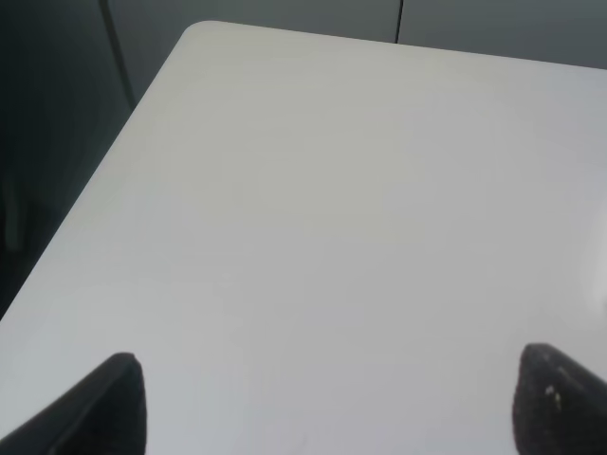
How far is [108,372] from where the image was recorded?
100 millimetres

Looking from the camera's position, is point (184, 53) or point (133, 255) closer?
point (133, 255)

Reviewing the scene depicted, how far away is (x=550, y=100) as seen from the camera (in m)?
0.585

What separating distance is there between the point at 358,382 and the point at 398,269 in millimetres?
100

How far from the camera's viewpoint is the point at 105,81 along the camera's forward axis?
2.913 feet

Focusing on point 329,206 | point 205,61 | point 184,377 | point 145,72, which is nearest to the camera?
point 184,377

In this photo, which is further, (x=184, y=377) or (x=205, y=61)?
(x=205, y=61)

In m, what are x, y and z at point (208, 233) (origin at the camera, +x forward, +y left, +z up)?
(0.461, 0.076, -0.008)

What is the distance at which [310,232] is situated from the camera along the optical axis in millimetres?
465

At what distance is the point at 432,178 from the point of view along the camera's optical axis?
51.1 cm

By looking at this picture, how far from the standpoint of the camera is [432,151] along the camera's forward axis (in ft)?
1.750

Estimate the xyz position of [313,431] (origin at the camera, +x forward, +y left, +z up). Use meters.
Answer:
(0.360, -0.007, -0.129)

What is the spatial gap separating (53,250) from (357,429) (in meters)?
0.261

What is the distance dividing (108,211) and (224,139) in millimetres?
127

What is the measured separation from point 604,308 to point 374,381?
184 millimetres

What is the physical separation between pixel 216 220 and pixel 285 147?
10.6cm

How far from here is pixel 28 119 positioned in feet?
3.248

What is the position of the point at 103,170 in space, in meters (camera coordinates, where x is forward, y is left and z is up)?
(0.504, 0.173, 0.047)

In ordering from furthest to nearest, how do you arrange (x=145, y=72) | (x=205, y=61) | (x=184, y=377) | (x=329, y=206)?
(x=145, y=72) > (x=205, y=61) > (x=329, y=206) > (x=184, y=377)

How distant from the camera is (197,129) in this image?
0.545m

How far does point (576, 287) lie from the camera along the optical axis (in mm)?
439

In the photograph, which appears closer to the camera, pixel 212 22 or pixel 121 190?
pixel 121 190
